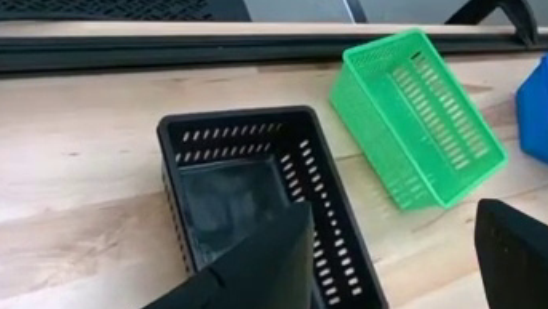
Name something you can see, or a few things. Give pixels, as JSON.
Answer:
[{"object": "black basket", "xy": [262, 210]}]

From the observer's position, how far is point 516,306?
8.2cm

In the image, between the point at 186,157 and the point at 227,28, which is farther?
the point at 227,28

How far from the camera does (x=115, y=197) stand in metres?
0.35

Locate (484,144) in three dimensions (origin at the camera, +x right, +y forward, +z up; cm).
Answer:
(19.8, 46.5, 0.9)

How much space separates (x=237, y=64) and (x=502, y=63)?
0.36m

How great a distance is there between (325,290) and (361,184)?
4.33 inches

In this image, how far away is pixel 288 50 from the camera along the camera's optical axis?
1.481 ft

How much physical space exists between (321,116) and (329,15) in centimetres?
141.6

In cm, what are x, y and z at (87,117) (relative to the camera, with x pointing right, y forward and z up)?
(-12.4, 36.8, 2.5)

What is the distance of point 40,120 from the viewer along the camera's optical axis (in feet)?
1.17

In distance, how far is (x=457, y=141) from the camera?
0.48 m

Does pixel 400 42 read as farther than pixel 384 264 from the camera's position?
Yes

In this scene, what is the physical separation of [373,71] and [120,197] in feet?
0.83

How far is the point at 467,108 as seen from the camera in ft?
1.53

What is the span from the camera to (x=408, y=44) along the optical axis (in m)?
0.47

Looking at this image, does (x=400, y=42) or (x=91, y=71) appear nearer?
(x=91, y=71)

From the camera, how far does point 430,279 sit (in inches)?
16.96
